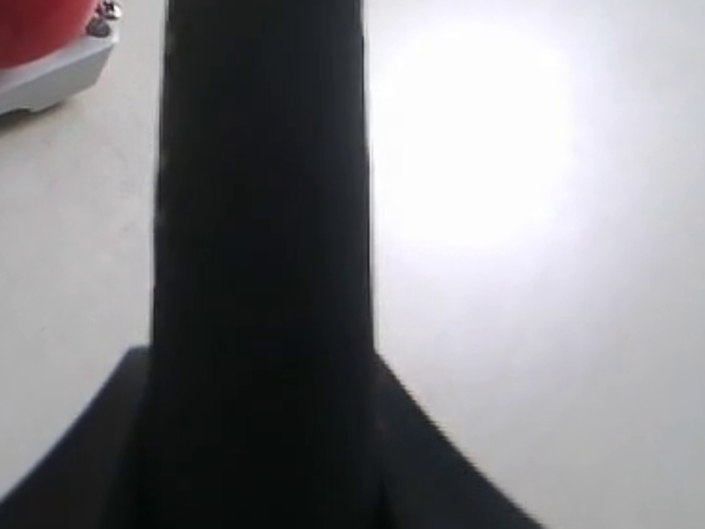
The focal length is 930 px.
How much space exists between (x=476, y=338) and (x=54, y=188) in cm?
14.8

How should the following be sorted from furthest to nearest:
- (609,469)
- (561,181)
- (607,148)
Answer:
(607,148) > (561,181) > (609,469)

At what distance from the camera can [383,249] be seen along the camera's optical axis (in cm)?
31.7

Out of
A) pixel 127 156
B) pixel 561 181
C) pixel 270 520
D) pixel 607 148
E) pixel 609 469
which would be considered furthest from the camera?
pixel 607 148

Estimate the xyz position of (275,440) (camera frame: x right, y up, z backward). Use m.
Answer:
(-0.006, -0.014, -0.079)

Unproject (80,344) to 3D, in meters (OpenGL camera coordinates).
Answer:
(-0.069, -0.020, -0.235)

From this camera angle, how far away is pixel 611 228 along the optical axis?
1.312 ft

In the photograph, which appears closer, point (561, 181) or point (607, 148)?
point (561, 181)

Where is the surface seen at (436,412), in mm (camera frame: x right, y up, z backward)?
(25, -44, -294)

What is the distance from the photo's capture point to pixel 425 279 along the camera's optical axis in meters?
0.32

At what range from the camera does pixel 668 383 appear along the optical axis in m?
0.37

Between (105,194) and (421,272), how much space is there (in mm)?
113

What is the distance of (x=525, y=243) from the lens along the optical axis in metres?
0.36

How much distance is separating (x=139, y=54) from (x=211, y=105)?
23.0cm

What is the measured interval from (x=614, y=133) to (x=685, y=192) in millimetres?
42

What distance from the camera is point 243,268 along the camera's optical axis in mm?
78

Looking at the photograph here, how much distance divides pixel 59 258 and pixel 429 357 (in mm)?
122

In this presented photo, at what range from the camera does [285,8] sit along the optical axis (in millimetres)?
80

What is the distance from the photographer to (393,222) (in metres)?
0.33

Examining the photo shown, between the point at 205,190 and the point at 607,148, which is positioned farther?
the point at 607,148

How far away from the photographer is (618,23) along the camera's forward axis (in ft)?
1.66

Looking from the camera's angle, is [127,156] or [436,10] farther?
[436,10]

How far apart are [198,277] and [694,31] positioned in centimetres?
53.4
